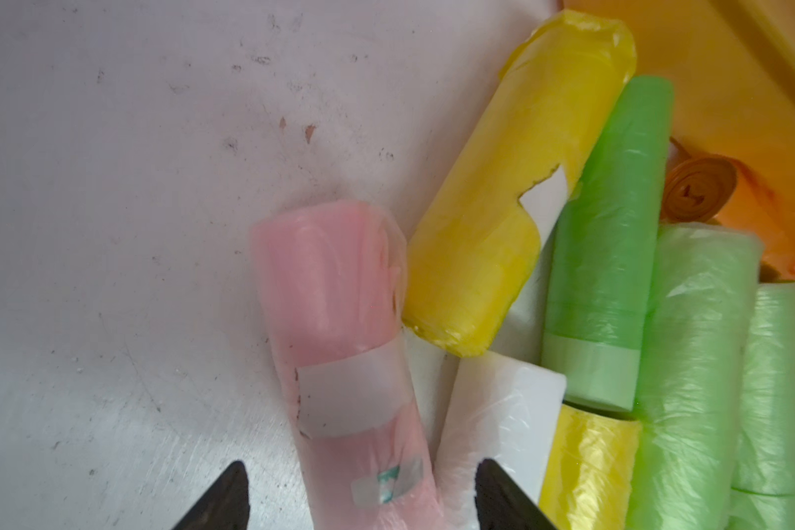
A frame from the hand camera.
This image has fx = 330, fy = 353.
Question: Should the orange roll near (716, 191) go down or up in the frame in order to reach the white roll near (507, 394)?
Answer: Down

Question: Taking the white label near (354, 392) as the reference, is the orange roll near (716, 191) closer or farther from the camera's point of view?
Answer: Farther

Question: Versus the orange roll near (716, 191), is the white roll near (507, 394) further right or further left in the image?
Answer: Left

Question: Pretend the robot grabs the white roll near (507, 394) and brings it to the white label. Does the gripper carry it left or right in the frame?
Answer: Left

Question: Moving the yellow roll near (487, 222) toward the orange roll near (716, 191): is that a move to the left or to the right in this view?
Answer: Right

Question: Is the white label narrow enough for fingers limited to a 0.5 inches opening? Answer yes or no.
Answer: No

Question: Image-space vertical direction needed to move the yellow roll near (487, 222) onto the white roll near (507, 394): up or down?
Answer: Down

